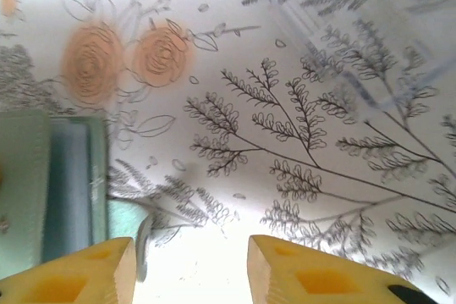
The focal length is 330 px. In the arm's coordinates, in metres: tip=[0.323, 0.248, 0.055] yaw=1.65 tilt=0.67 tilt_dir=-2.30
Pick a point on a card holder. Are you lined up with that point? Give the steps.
Card holder: at (19, 185)
Where the gripper would land if lowered straight down: (242, 217)
Gap right in the picture ≈ -0.092 m
Gap up in the picture ≈ 0.011 m
Picture right, in the arm's axes = (cos(yaw), sin(yaw)) = (cos(1.65), sin(1.65)) = (-0.079, 0.997)
Picture up, in the arm's axes = (-sin(yaw), cos(yaw)) = (-0.997, -0.079)
Move = gap right × picture right + gap up × picture up = -0.092 × (-0.079, 0.997) + 0.011 × (-0.997, -0.079) = (-0.004, -0.093) m
New position = tip + move = (0.323, 0.248) + (-0.004, -0.093) = (0.319, 0.155) m
Distance to move = √((-0.004)² + (-0.093)²) = 0.093 m
Lined up (within 0.02 m)? 0.093 ≥ 0.02, so no
